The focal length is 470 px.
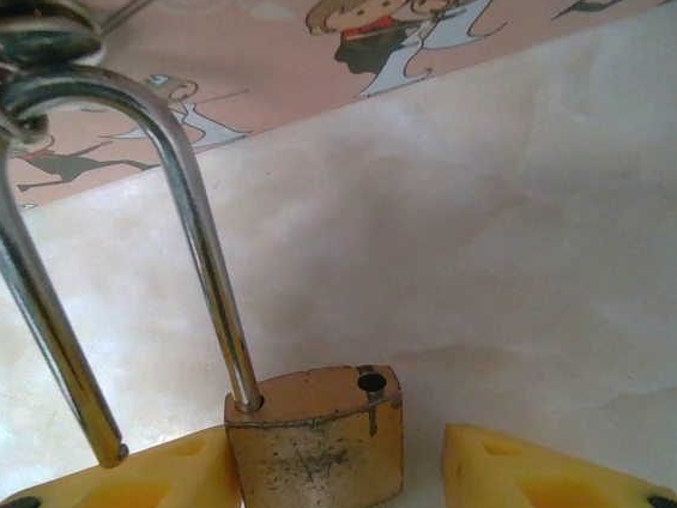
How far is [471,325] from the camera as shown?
92mm

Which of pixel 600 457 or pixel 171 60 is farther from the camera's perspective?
pixel 600 457

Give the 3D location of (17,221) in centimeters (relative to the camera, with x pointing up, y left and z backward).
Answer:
(0.4, 3.7, -5.4)

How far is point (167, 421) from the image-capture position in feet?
0.348

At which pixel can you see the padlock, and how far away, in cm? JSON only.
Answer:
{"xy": [314, 446], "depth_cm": 7.7}

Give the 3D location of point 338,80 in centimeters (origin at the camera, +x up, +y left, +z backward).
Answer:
(3.0, 0.0, -8.3)

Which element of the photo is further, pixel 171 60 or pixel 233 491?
pixel 233 491

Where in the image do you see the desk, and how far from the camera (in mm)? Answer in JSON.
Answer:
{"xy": [532, 218], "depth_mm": 90}

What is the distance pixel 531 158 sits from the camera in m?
0.090

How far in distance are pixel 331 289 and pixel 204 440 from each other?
3.8 cm

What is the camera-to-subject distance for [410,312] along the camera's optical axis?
0.311 ft

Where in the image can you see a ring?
[17, 26]

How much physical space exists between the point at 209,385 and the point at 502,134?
81 mm

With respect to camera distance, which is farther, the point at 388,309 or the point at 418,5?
the point at 388,309

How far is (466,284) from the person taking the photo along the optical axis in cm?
9.3

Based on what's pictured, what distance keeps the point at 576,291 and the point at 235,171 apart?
0.240ft

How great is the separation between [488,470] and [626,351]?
1.49 inches

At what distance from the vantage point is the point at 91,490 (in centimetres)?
6.6

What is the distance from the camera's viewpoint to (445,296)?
93 mm

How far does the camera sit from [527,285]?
0.296ft
